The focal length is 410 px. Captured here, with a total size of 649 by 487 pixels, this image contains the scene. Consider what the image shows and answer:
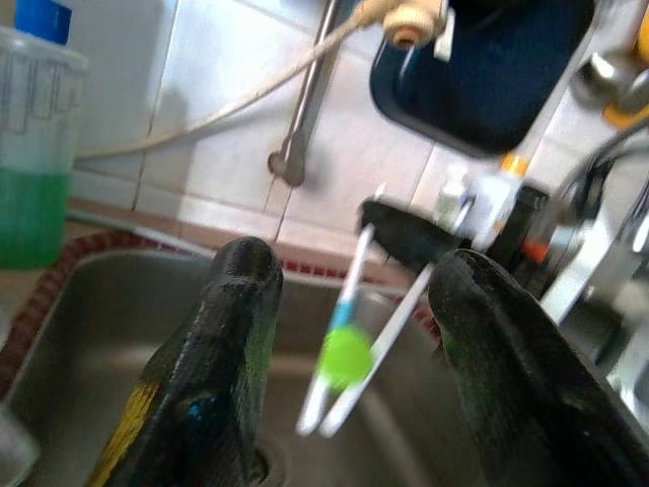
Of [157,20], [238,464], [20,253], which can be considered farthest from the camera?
[157,20]

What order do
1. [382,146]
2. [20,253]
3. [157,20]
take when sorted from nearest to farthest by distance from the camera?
[20,253] → [157,20] → [382,146]

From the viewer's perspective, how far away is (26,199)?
11.91 inches

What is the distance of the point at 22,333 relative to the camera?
0.268m

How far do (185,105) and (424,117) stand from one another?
0.310 meters

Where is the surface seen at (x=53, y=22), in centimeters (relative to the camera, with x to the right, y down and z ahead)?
(-19.1, -15.1, 28.1)

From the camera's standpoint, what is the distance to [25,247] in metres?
0.317

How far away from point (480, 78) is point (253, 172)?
32.9cm

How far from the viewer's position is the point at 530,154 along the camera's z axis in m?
0.686

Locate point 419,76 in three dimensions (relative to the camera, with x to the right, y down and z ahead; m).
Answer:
(0.116, -0.212, 0.524)

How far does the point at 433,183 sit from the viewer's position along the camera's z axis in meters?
0.647

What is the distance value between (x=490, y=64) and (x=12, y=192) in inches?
21.40

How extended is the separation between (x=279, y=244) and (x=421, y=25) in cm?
34.1

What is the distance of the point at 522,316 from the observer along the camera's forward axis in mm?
71

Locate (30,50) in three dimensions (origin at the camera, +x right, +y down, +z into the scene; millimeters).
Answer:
(-199, -127, 271)

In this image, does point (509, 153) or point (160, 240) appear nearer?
point (160, 240)

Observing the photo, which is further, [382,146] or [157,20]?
[382,146]

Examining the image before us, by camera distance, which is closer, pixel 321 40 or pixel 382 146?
pixel 321 40

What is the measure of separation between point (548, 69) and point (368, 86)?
0.831 ft

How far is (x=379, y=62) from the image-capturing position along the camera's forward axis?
53.0 centimetres

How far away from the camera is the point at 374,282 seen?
57.4cm

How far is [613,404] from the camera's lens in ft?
0.191
